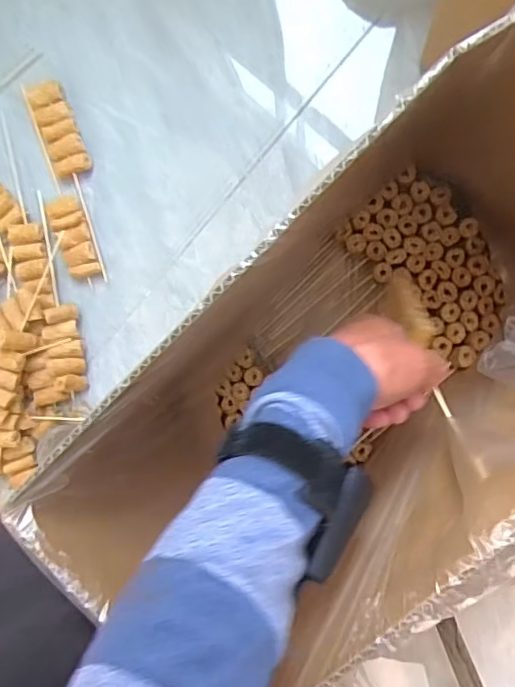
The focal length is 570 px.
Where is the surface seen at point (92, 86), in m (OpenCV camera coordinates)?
(-0.183, -0.285, 0.633)

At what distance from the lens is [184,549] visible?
0.813 ft

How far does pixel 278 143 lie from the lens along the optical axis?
0.615 meters

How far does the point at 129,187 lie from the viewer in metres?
0.637

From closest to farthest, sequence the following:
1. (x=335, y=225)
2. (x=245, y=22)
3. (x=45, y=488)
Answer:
(x=45, y=488) < (x=335, y=225) < (x=245, y=22)

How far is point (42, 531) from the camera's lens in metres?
0.327

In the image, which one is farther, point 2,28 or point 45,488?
point 2,28

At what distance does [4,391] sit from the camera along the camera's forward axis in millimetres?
626

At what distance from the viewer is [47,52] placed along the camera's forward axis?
0.637 m

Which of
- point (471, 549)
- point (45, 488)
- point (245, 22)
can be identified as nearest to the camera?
point (471, 549)

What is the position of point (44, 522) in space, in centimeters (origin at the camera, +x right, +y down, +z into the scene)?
(-12.2, 10.3, 32.8)

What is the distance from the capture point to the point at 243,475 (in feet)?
0.903

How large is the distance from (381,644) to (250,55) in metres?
0.568

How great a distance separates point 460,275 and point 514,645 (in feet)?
1.377

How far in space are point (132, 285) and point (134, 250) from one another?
40mm

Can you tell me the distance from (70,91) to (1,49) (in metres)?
0.097

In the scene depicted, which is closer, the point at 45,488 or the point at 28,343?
the point at 45,488

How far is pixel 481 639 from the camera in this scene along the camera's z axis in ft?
2.059

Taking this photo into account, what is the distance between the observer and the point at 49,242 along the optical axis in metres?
0.644

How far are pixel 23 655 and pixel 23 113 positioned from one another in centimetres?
54.3

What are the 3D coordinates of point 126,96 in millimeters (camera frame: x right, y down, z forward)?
(-145, -273, 632)

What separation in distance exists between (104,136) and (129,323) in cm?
21.0

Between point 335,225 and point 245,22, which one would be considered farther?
point 245,22
